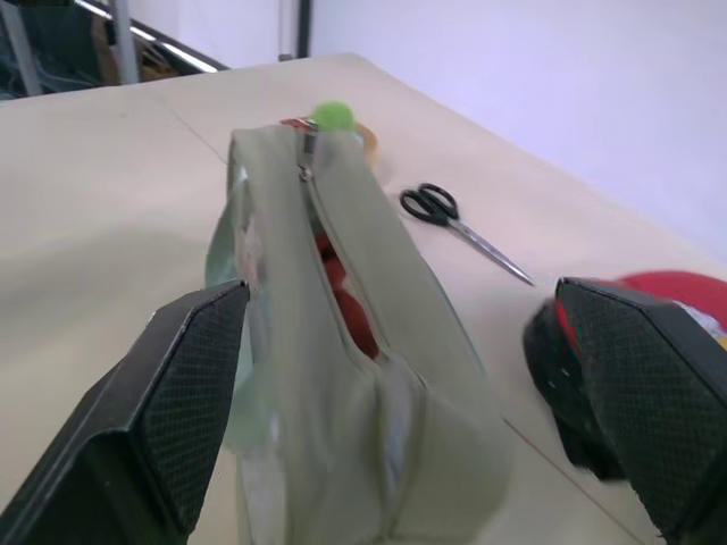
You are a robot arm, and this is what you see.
<question>Judging from the image, how far is the spot at x=509, y=250 from the spot at x=320, y=324? I need it in mm. Reply in plain English.</question>
<answer>Roughly 368 mm in a straight line.</answer>
<question>Judging from the image, how far is the spot at x=323, y=281 from the spot at x=566, y=475? I need it in mm. Reply in plain English.</question>
<answer>Roughly 237 mm in a straight line.</answer>
<question>Judging from the image, how far is the spot at x=640, y=358 from the spot at x=344, y=323? I need it in mm. Reply in plain English.</question>
<answer>Roughly 120 mm in a straight line.</answer>
<question>As seen in the photo, which lies farther from the camera: the spot at x=320, y=324 or the spot at x=640, y=358? Reply in plain English.</question>
<answer>I think the spot at x=320, y=324.</answer>
<question>Determine whether the spot at x=323, y=281 or the spot at x=566, y=475 is closer to the camera. Reply in plain English.</question>
<answer>The spot at x=323, y=281, it seems.</answer>
<question>Estimate the camera's range to the spot at x=509, y=250. I need it in mm. Reply in plain English.</question>
<answer>Maybe 491 mm.</answer>
